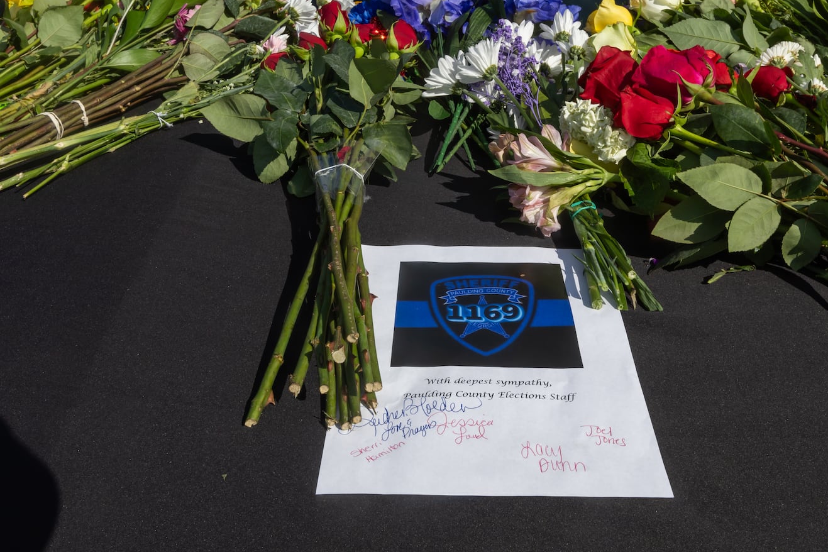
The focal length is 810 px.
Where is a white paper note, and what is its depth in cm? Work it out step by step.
Position in the image: (486, 397)
Opposite edges: (377, 351), (649, 422)
Size in the image = √((649 - 377)² + (422 - 351)²) = 281 px
Actual size ≈ 19.4 cm
Depth = focal length · actual size / size in the image = 810 · 19.4 / 281 = 55.9 cm
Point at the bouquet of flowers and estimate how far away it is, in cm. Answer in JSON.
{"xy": [327, 161], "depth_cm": 68.9}
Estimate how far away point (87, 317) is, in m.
0.588
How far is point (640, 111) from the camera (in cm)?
61.9
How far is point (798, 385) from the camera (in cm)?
57.0
